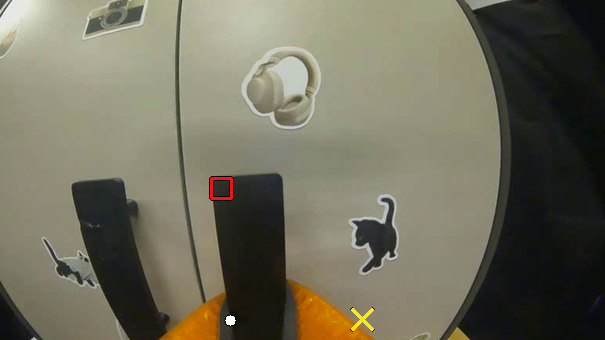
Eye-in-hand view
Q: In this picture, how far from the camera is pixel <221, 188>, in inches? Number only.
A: 4.1
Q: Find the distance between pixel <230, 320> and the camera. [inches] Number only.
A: 3.9
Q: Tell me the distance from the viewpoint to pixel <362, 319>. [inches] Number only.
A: 7.0
